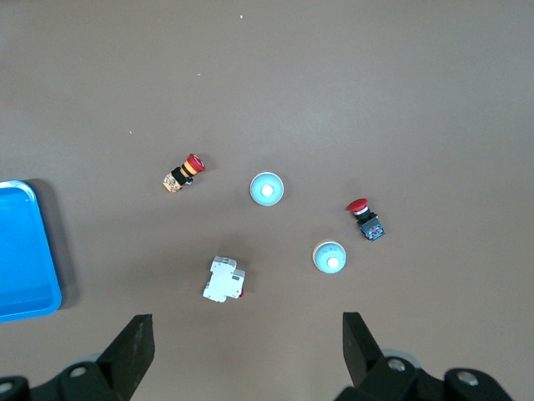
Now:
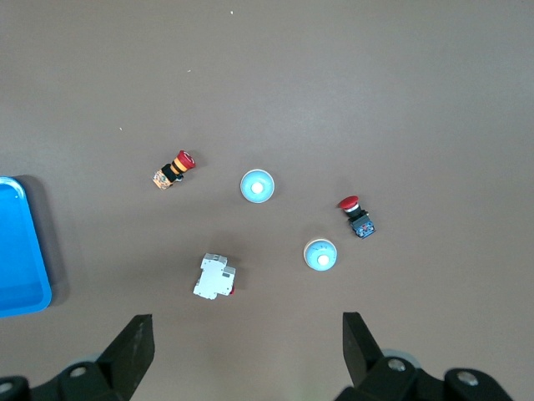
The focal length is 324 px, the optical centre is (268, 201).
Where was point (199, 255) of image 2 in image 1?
[209, 258]
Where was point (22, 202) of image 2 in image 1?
[33, 205]
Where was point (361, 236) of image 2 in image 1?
[370, 238]
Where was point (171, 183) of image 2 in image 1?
[181, 186]
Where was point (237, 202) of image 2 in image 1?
[246, 205]
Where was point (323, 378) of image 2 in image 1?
[332, 381]
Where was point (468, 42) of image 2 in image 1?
[476, 45]
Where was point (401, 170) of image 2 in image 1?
[410, 172]
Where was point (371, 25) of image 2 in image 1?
[380, 28]
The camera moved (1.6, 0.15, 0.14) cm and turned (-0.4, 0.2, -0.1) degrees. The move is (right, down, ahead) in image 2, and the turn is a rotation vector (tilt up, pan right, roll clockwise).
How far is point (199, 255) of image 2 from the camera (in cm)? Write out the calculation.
In image 1: (209, 258)
Lens distortion: small
With the camera's turn undone = (209, 258) rotated by (0.4, -0.2, 0.1) degrees = (208, 256)
Disparity in x = 208 - 199 = 9 px, too small to triangulate
Depth ≈ 63.8 cm
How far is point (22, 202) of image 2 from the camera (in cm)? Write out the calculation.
In image 1: (33, 205)
Lens distortion: small
With the camera's turn undone = (33, 205) rotated by (0.4, -0.2, 0.1) degrees = (31, 202)
Disparity in x = 31 - 22 = 9 px, too small to triangulate
Depth ≈ 58.2 cm
